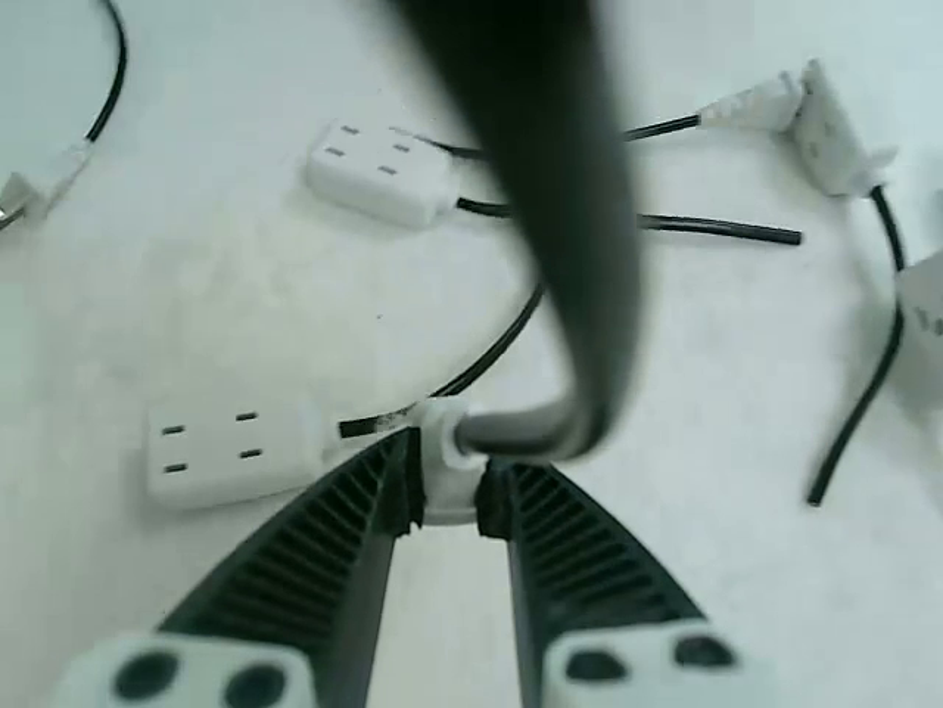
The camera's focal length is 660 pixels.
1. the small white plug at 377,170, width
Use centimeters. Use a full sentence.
Measured across, the small white plug at 377,170 comes to 3.3 cm.
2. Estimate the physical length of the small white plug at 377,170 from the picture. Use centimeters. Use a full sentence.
At its longest, the small white plug at 377,170 measures roughly 5.4 cm.
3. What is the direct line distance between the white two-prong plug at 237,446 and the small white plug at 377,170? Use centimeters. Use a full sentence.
The white two-prong plug at 237,446 and the small white plug at 377,170 sit about 10.8 cm from each other.
